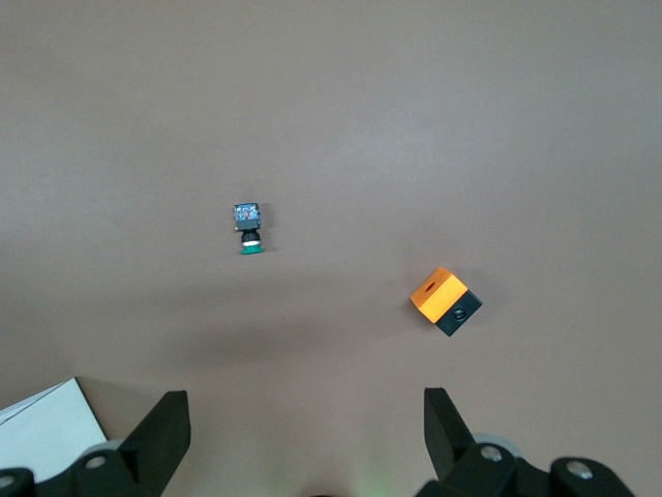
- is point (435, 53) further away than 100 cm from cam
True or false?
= False
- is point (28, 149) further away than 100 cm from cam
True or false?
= False
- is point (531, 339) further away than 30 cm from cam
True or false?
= True
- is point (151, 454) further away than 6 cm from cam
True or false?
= True
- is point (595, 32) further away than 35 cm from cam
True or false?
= True
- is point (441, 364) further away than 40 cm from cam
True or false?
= True
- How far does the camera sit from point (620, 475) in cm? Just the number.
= 69
